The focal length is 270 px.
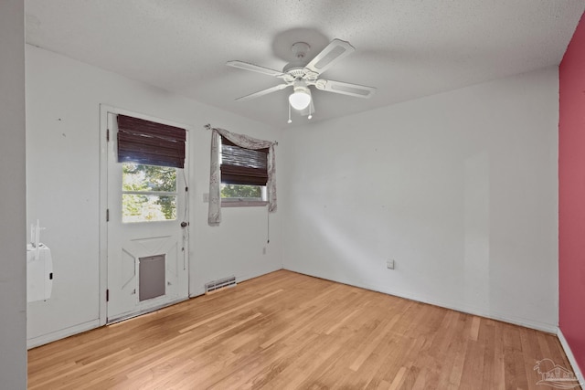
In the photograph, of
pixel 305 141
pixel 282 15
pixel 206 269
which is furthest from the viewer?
pixel 305 141

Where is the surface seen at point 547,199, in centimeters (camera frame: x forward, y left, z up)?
(258, -245, -4)

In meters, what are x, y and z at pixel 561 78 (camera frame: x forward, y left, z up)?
(2.44, -2.44, 1.06)

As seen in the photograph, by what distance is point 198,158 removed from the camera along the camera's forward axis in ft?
11.8

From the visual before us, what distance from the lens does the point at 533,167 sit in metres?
2.66

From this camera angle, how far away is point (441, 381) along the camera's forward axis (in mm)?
1894

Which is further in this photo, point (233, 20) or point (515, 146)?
point (515, 146)

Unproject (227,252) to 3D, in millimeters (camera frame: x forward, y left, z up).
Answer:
(3943, 955, -841)

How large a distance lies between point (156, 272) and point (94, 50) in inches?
91.1

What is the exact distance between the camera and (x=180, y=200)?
337 cm

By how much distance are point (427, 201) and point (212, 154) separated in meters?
2.88

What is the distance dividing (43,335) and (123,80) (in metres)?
2.51

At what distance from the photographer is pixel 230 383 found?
187cm

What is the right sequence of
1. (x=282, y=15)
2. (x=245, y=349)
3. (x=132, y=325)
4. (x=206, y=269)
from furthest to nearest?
(x=206, y=269) > (x=132, y=325) > (x=245, y=349) > (x=282, y=15)

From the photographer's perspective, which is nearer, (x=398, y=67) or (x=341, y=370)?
(x=341, y=370)

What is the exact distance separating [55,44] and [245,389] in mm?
3114

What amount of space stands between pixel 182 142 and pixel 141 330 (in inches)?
82.7

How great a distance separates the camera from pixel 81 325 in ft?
8.38

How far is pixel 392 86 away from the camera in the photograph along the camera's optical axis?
3.03 metres

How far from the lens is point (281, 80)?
296cm

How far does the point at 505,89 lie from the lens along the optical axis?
9.23 ft

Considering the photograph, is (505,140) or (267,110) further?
(267,110)

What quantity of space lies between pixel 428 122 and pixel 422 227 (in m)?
1.30
